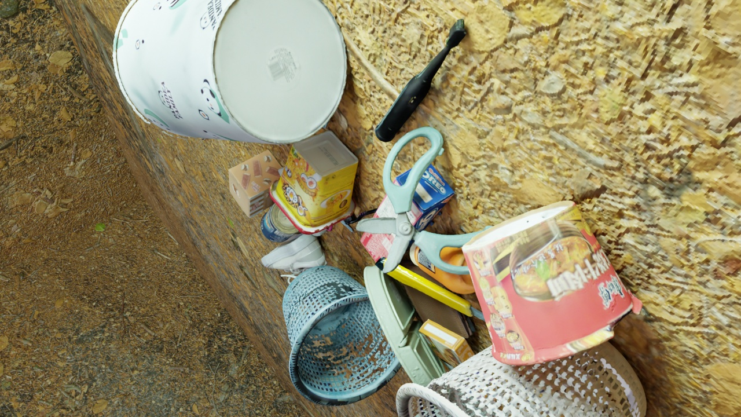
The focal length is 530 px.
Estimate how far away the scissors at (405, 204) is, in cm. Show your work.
Edges: (433, 127), (434, 266)
Real size parallel to the image plane ~ 15.4 cm
Apparent size = sqrt((434 - 433)**2 + (266 - 127)**2) = 139 px
Depth = focal length * real size / apparent size = 530 * 15.4 / 139 = 58.7 cm
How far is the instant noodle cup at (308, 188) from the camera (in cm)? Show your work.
Edges: (313, 136), (313, 233)
Real size parallel to the image plane ~ 15.0 cm
Apparent size = 233 - 136 = 97 px
Depth = focal length * real size / apparent size = 530 * 15.0 / 97 = 82.0 cm
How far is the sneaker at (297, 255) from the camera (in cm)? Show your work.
Edges: (262, 264), (317, 238)
Real size parallel to the image plane ~ 13.4 cm
Apparent size = sqrt((317 - 262)**2 + (264 - 238)**2) = 61 px
Depth = focal length * real size / apparent size = 530 * 13.4 / 61 = 116.4 cm
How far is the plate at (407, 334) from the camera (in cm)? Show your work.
Edges: (369, 266), (430, 382)
Real size parallel to the image plane ~ 19.5 cm
Apparent size = sqrt((430 - 369)**2 + (382 - 266)**2) = 131 px
Depth = focal length * real size / apparent size = 530 * 19.5 / 131 = 78.9 cm
